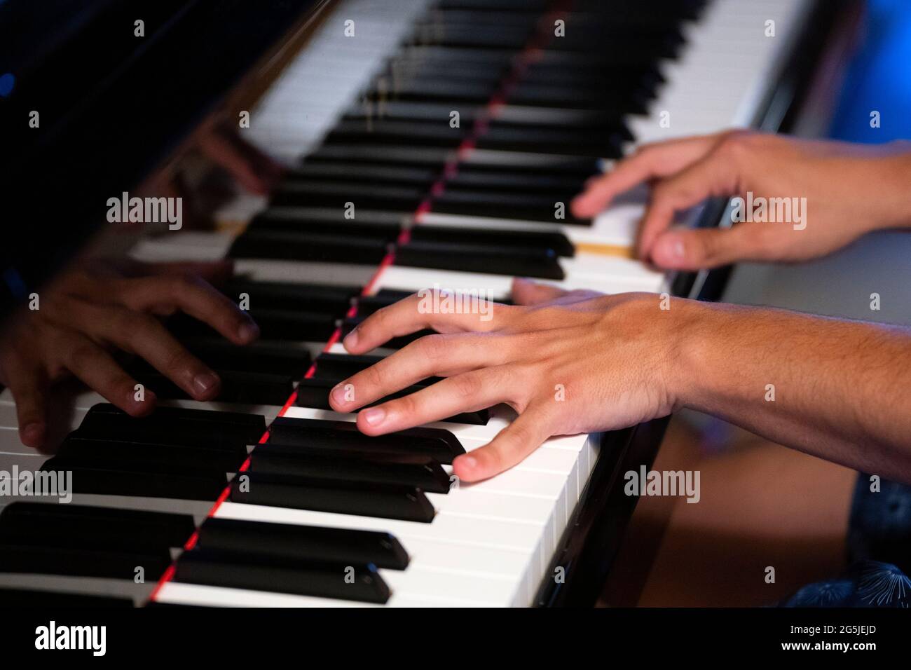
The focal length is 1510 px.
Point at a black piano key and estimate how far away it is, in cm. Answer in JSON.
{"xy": [282, 576], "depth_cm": 64.5}
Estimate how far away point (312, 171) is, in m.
0.823
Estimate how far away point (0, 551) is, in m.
0.649
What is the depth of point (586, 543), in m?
0.706
